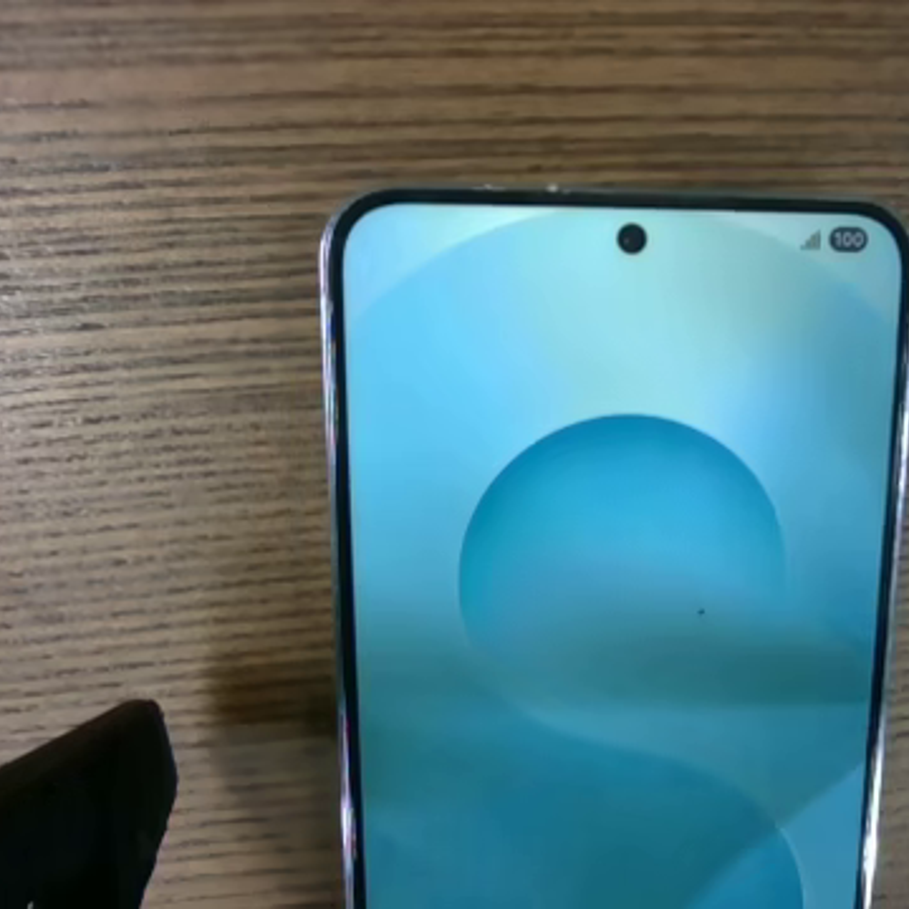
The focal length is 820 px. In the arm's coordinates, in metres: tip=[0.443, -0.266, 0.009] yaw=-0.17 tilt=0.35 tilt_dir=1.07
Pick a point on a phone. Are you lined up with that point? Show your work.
Phone: pixel (619, 582)
Going straight down, the gripper lands at: (559, 714)
Error right in the picture ≈ 0.007 m
Error up in the picture ≈ 0.016 m
Picture right, in the arm's axes = (cos(yaw), sin(yaw)) = (cos(-0.17), sin(-0.17)) = (0.986, -0.169)
Picture up, in the arm's axes = (-sin(yaw), cos(yaw)) = (0.169, 0.986)
Move = error right * picture right + error up * picture up = 0.007 * (0.986, -0.169) + 0.016 * (0.169, 0.986) = (0.010, 0.015) m
New position = tip + move = (0.443, -0.266) + (0.010, 0.015) = (0.453, -0.251) m
Length of the move = sqrt(0.010^2 + 0.015^2) = 0.018 m
Lined up (within 0.02 m)? 0.018 < 0.02, so yes
